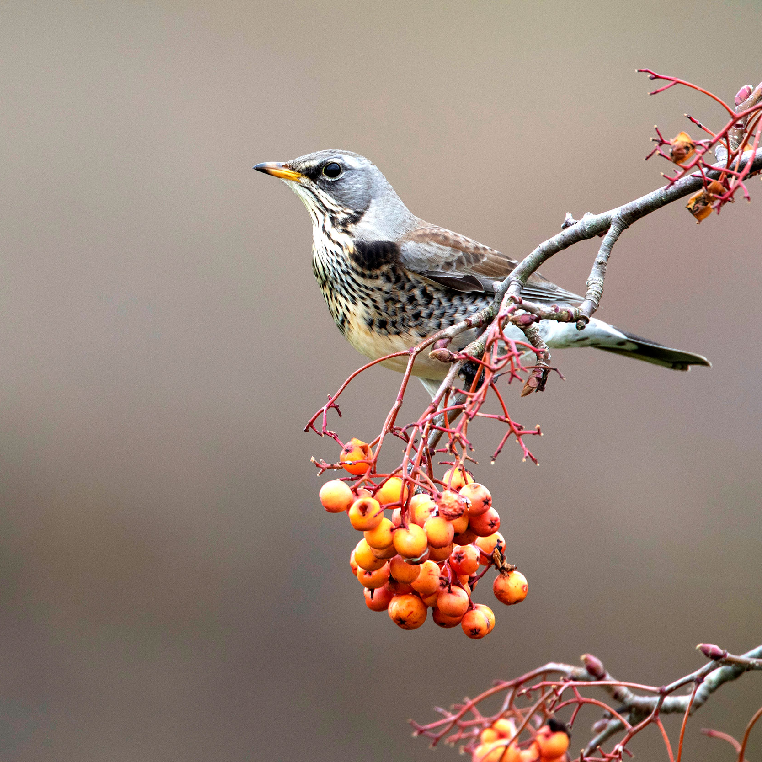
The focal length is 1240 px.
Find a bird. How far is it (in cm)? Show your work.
Location: (418, 271)
Opposite edges: (254, 168), (706, 364)
Size in pixels = sqrt((706 - 254)**2 + (364 - 168)**2) = 493 px
True size ~ 24.0 cm
Depth = focal length * true size / size in pixels = 1240 * 24.0 / 493 = 60.4 cm
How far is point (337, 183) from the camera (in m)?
0.606
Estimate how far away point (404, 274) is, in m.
0.590
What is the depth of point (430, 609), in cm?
38.2
